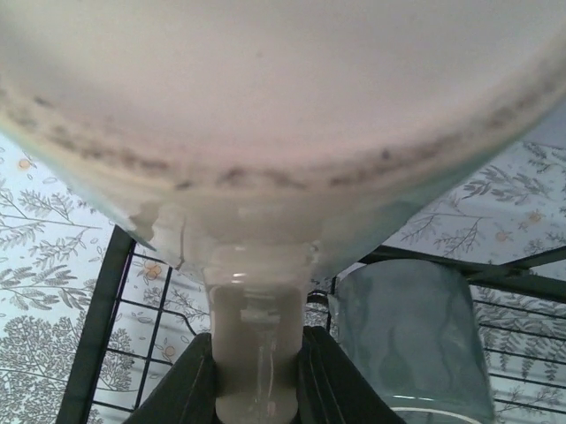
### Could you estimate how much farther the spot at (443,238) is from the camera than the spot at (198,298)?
about 1.8 inches

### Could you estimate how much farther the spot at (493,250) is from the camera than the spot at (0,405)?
about 3.6 inches

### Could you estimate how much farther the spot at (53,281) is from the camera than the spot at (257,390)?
about 8.3 inches

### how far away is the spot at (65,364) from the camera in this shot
about 10.9 inches

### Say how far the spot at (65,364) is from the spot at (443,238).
about 13.1 inches

